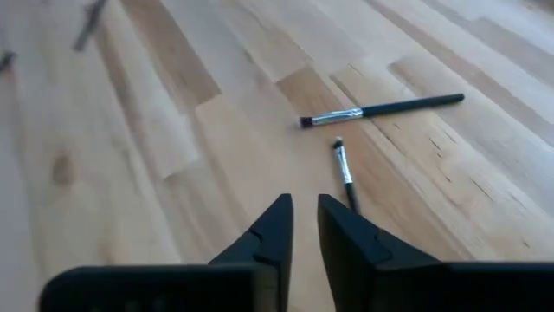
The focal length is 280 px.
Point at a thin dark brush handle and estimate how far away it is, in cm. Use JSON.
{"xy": [437, 100], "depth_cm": 22.4}
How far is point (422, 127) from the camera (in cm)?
21.8
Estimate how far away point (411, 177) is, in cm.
20.1
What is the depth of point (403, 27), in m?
0.269
